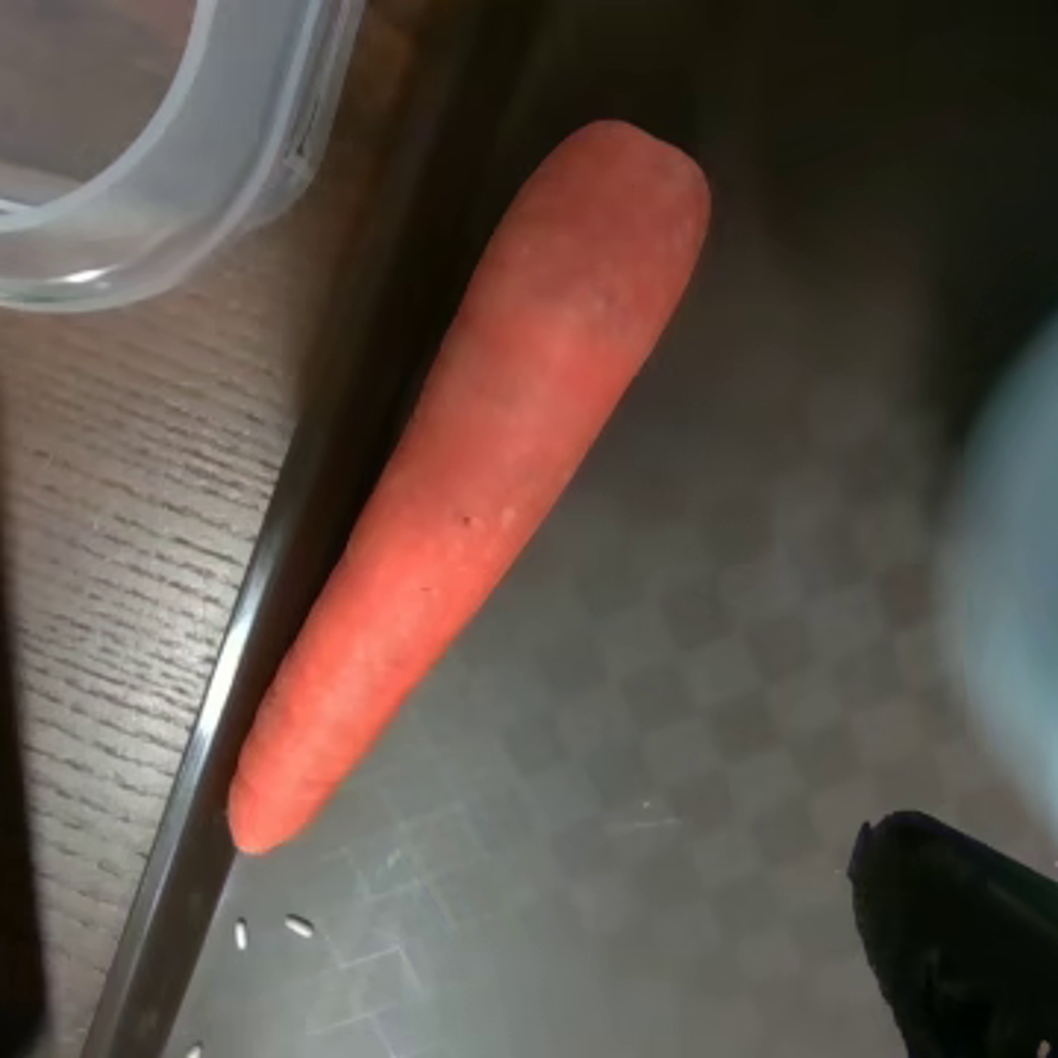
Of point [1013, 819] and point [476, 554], point [1013, 819] is lower.
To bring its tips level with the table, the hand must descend 8.7 centimeters.
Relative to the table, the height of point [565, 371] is 2.9 centimeters.
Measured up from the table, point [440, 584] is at 2.6 centimeters.
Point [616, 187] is 2.7 centimeters above the table.
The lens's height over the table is 17.2 centimeters.
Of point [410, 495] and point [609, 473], point [609, 473] is lower.
